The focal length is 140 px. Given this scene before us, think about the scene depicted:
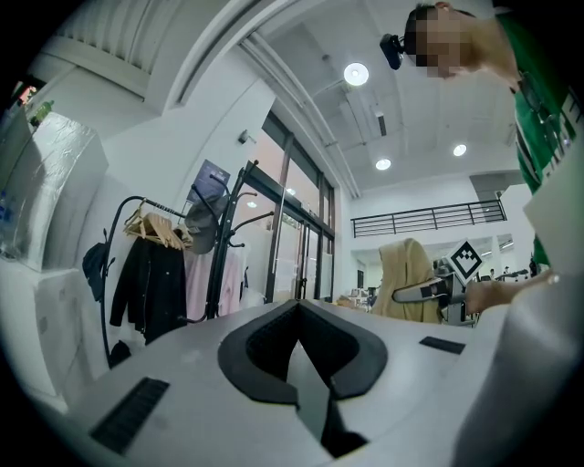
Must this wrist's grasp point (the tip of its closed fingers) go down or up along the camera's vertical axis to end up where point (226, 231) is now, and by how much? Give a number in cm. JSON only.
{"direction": "up", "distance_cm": 6.3}

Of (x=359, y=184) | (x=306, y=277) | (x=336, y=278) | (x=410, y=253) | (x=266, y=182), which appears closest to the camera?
(x=410, y=253)

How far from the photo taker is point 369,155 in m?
4.023

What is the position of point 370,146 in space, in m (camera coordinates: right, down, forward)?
(2.476, -2.836, 3.706)

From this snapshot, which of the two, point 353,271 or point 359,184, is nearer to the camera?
point 353,271

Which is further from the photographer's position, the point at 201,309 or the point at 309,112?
the point at 309,112

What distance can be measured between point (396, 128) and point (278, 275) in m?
5.120

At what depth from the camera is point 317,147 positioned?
3.242 meters

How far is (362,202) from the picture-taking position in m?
5.054

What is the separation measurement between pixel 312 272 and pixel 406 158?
512.5cm

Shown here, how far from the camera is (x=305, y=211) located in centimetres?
284.5

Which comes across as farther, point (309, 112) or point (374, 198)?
point (374, 198)

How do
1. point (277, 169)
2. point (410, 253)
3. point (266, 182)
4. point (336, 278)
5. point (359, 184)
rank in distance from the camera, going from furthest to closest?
point (359, 184) → point (336, 278) → point (277, 169) → point (266, 182) → point (410, 253)

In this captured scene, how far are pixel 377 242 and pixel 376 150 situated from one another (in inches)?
122.50

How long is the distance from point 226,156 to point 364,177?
17.227ft

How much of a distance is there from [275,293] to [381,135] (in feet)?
13.848

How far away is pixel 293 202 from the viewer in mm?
2579

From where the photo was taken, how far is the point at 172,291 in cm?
58.8

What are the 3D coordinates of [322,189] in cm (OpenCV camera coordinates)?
(85.2, -131.0, 391.5)

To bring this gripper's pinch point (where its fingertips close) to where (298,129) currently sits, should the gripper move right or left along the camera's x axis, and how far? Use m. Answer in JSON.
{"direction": "right", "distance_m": 0.114}

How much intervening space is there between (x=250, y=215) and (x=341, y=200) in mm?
3504

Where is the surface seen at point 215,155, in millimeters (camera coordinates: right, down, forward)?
(-780, -785, 1169)

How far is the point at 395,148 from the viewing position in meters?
3.543

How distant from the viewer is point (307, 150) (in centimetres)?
337.3

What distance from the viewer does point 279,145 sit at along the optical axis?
2.571 metres

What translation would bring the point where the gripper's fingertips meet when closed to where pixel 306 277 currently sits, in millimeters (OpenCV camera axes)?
(244, 840, 2588)

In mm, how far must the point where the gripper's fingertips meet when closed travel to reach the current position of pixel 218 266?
503
